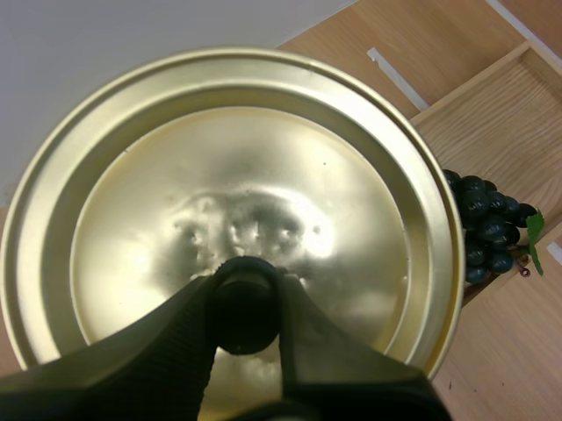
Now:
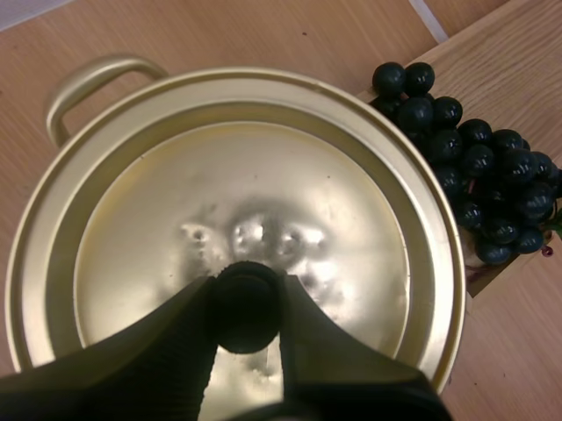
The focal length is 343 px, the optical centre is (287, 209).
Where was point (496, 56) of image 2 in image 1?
[470, 117]
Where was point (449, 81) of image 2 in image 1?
[430, 140]
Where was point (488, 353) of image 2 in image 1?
[485, 364]
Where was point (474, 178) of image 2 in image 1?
hidden
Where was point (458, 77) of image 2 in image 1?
[438, 136]
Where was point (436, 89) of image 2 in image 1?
hidden
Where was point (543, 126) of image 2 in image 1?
[519, 169]
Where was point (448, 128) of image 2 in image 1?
hidden
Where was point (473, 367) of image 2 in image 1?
[472, 375]
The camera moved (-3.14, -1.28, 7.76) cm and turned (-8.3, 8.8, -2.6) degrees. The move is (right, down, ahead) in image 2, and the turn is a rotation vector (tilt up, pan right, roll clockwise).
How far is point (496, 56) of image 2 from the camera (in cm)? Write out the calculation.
Match in image 1: (470, 117)
Lens distortion: small
Without the rotation = (470, 117) rotated by (8.3, -8.8, 2.6) degrees = (419, 77)
Shift in x = 419 - 496 = -77 px
Pixels from centre = 419 - 287 = 132 px
Depth = (focal length · move right - pixels from centre · move ahead) / shift = (343 · (-3.14) - 132 · 7.76) / (-77) = (-1077.02 - 1024.32) / (-77) = -2101.34 / (-77) = 27.3 cm
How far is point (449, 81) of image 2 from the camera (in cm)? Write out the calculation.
Match in image 1: (430, 140)
Lens distortion: small
Without the rotation = (430, 140) rotated by (8.3, -8.8, 2.6) degrees = (380, 97)
Shift in x = 380 - 449 = -69 px
Pixels from centre = 380 - 287 = 93 px
Depth = (focal length · move right - pixels from centre · move ahead) / shift = (343 · (-3.14) - 93 · 7.76) / (-69) = (-1077.02 - 721.68) / (-69) = -1798.7 / (-69) = 26.1 cm
